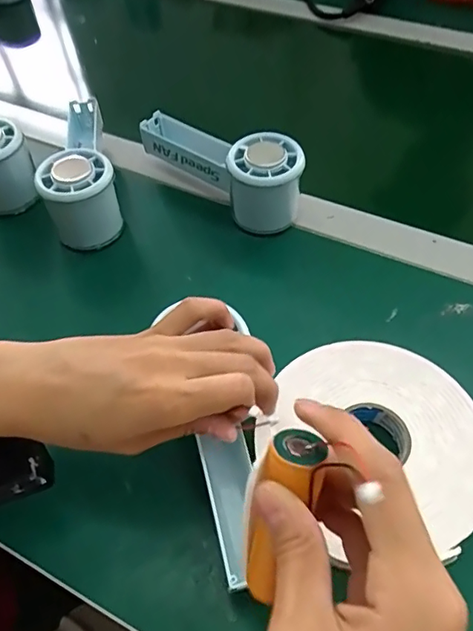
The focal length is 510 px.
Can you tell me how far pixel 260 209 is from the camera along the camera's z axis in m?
0.401

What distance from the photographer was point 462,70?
40.36 inches

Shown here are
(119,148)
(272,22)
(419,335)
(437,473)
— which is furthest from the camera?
(272,22)

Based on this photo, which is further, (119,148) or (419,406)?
(119,148)

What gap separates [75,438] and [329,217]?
279 mm

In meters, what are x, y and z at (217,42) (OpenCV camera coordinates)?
(-0.033, -0.476, 0.898)

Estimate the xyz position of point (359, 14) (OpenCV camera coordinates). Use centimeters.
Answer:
(14.7, -36.2, 62.1)

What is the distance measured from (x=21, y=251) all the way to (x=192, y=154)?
0.187 m

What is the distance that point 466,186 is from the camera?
4.047 ft

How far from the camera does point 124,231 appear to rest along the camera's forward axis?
423mm

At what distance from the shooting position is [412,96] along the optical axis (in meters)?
1.071

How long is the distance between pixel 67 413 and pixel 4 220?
0.939ft

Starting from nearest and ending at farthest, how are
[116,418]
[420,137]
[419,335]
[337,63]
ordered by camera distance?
[116,418]
[419,335]
[337,63]
[420,137]

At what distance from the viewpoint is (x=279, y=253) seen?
420mm

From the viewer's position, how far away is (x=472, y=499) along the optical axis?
272mm

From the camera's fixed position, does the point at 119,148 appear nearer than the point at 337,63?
Yes

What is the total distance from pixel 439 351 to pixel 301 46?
80.2 centimetres

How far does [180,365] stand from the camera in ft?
0.776

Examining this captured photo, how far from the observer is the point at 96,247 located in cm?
41.8

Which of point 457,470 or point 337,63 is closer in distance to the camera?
point 457,470

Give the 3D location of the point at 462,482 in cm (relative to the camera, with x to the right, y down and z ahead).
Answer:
(12.2, 9.0, 27.8)

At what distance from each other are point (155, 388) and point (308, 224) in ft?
0.798

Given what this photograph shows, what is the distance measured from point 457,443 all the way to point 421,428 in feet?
0.066
